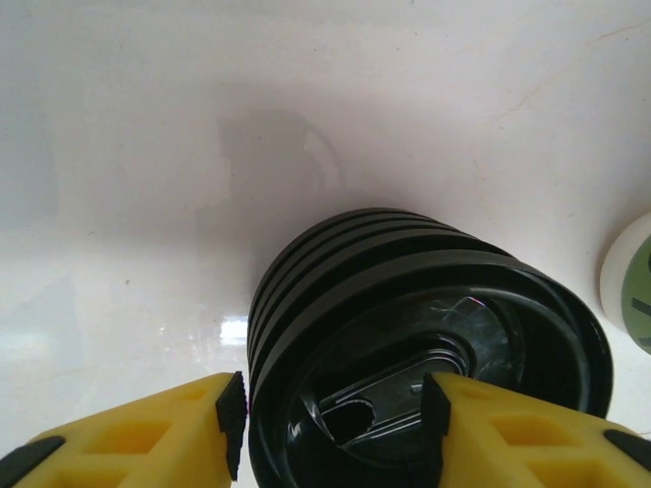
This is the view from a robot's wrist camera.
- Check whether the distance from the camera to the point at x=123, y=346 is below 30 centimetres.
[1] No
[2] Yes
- [2]
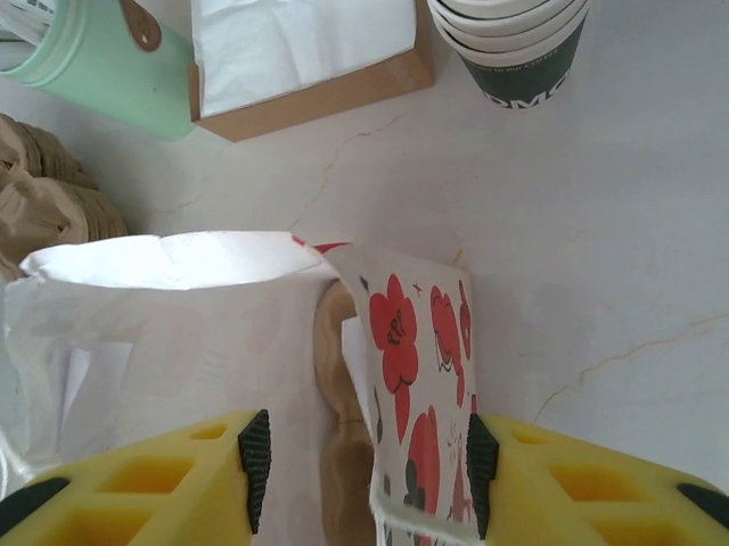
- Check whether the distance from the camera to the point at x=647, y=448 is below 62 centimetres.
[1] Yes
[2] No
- [1]
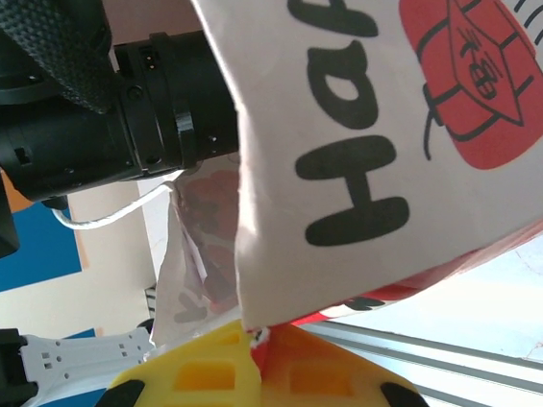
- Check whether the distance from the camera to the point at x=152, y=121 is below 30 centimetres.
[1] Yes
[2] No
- [1]
